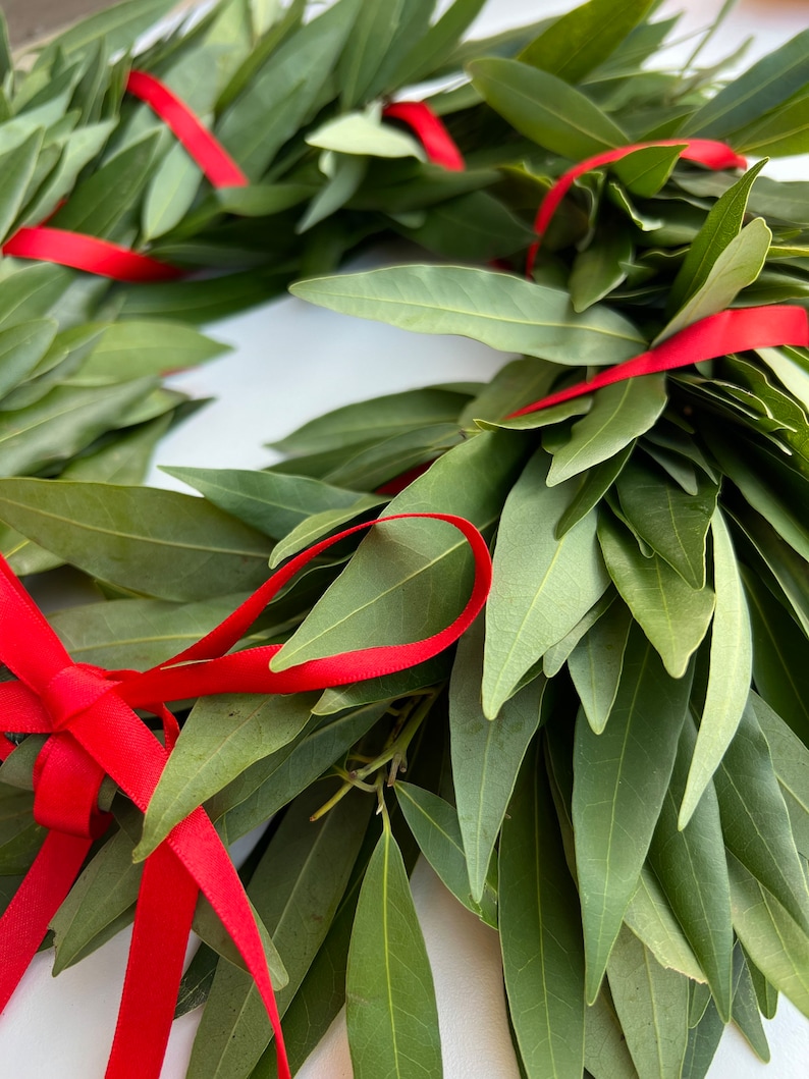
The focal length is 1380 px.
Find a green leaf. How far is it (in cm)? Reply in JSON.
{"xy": [622, 794], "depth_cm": 30.5}
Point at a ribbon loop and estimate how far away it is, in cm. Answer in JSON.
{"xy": [68, 789], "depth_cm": 31.5}
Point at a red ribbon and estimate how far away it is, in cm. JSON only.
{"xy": [564, 181], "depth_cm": 39.7}
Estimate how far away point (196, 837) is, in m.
0.303
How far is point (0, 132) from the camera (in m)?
0.397
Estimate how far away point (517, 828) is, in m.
0.322
